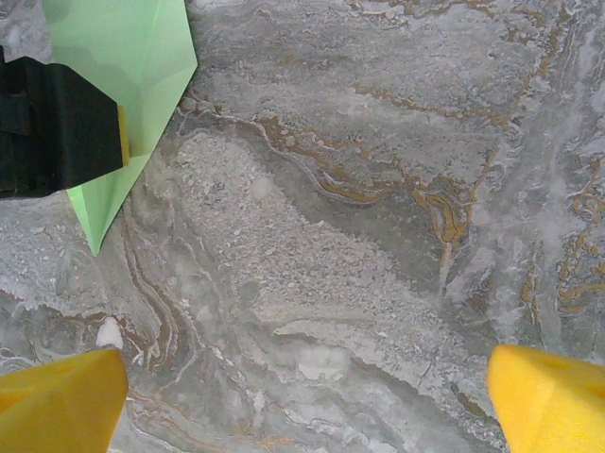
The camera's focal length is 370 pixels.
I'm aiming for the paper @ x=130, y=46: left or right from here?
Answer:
left
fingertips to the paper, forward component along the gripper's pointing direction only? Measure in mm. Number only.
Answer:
220
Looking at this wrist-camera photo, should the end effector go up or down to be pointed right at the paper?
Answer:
up
